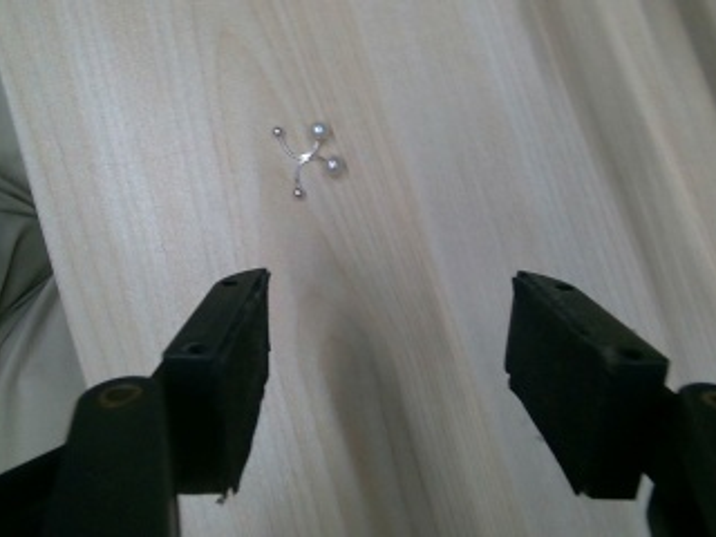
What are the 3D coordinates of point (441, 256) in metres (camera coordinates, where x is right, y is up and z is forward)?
(0.024, 0.004, 0.140)

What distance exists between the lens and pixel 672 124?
0.465 ft

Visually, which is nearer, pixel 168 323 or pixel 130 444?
pixel 130 444

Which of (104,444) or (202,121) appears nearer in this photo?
(104,444)

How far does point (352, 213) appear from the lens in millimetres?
140

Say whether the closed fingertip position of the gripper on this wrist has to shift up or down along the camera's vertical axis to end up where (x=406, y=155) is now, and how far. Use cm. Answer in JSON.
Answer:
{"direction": "up", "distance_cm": 3.9}

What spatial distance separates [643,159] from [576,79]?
30 millimetres

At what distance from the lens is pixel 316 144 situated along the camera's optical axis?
0.14 m

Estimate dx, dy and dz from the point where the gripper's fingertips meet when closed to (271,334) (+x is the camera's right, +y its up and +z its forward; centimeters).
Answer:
(-3.0, -1.2, 2.5)

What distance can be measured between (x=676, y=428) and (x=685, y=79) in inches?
4.74

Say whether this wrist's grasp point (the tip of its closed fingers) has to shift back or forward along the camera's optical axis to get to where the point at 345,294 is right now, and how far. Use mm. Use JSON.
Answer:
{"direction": "forward", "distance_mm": 26}

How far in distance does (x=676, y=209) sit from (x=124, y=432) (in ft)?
0.49

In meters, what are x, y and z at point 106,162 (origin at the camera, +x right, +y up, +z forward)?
(-0.074, 0.031, 0.141)

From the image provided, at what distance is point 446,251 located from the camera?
14.0 centimetres

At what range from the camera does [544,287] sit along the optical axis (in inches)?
3.57

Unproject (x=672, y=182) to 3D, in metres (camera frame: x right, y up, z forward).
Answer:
(0.089, 0.025, 0.141)

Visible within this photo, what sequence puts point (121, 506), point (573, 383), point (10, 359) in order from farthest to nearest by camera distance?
point (10, 359)
point (573, 383)
point (121, 506)

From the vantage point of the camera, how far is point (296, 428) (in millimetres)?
137

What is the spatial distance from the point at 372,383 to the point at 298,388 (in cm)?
2.1

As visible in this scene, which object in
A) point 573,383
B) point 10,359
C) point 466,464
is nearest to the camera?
point 573,383

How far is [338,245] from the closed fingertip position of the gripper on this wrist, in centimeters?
3.2

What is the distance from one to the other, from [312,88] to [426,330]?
3.06 inches

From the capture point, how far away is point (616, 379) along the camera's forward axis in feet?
0.22

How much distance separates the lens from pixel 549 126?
142 millimetres

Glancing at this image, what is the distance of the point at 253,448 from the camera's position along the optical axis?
0.447 feet

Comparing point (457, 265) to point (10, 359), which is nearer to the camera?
point (457, 265)

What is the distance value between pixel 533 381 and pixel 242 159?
98 millimetres
